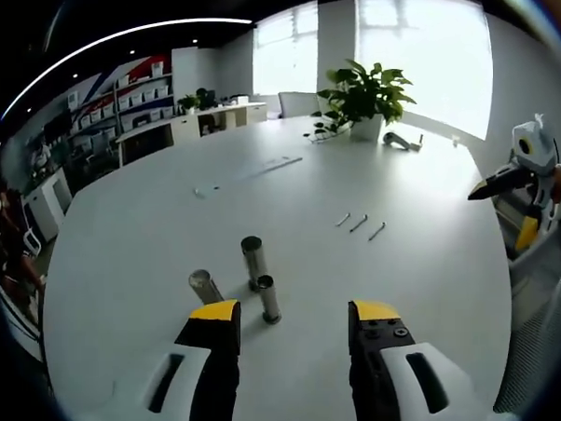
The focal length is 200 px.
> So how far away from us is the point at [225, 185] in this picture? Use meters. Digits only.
0.411
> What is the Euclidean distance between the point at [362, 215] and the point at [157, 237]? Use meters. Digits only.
0.342
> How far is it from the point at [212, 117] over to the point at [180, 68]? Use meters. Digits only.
2.013
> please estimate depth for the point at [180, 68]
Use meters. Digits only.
3.571
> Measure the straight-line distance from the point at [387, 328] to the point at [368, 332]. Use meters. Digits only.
0.010
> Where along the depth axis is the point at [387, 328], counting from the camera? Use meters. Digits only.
0.070
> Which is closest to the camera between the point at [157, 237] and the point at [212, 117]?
point at [157, 237]
